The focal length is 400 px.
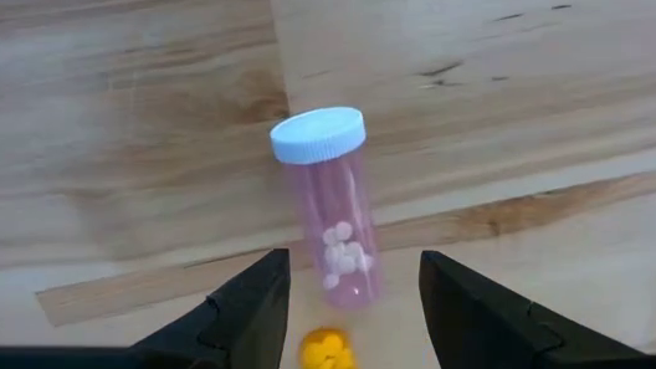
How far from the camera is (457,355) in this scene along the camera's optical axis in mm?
82

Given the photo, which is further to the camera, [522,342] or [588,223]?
[588,223]

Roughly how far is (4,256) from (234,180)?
0.262ft

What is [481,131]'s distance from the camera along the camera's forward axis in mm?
138

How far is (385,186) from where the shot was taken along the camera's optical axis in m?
0.141

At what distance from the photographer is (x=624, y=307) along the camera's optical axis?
18.2 cm

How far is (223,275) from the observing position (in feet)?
0.475

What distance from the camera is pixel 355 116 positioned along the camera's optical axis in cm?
12.1

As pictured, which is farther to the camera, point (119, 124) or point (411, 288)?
point (411, 288)

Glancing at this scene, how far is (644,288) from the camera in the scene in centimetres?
17.9

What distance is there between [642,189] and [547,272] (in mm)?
49

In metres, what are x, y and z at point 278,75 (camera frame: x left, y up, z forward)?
(0.015, 0.033, 0.121)

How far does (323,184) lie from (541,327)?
0.253 ft

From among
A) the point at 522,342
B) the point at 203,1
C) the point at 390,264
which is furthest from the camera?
the point at 390,264

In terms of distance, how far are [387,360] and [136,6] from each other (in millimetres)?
160

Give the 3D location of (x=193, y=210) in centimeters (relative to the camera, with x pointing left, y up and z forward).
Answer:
(4.5, -0.9, 13.4)

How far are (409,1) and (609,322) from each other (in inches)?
6.78

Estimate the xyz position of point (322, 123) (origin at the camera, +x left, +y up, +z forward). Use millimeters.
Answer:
(2, 18, 119)

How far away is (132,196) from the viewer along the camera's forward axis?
129mm

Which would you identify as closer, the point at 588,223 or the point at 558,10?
the point at 558,10

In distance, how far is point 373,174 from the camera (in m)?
0.139

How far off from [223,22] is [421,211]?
0.091 meters

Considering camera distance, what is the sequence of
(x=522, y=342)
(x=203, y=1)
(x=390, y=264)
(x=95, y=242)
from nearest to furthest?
(x=522, y=342) → (x=203, y=1) → (x=95, y=242) → (x=390, y=264)
